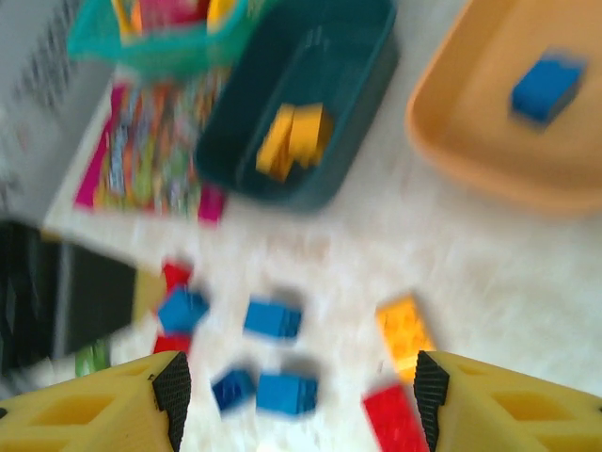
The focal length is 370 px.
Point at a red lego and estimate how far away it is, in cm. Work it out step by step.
Location: (174, 343)
Endpoints: (155, 344), (190, 344)
Size in pixels = 190 - 155 = 35 px
Physical size ≈ 3.6 cm
Distance from the camera = focal length * physical size / size in pixels = 370 * 3.6 / 35 = 38.1 cm
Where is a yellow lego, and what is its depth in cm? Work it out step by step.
Location: (402, 325)
Endpoints: (388, 347), (426, 331)
Size in pixels = sqrt((426 - 388)^2 + (347 - 331)^2) = 41 px
Physical size ≈ 3.1 cm
Distance from the camera = focal length * physical size / size in pixels = 370 * 3.1 / 41 = 28.0 cm
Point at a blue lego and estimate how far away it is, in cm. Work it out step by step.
Location: (548, 87)
Endpoints: (531, 70), (568, 104)
Size in pixels = sqrt((568 - 531)^2 + (104 - 70)^2) = 50 px
Physical size ≈ 3.8 cm
Distance from the camera = focal length * physical size / size in pixels = 370 * 3.8 / 50 = 28.1 cm
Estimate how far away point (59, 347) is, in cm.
16.7
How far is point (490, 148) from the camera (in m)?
0.31
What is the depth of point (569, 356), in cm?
24.7
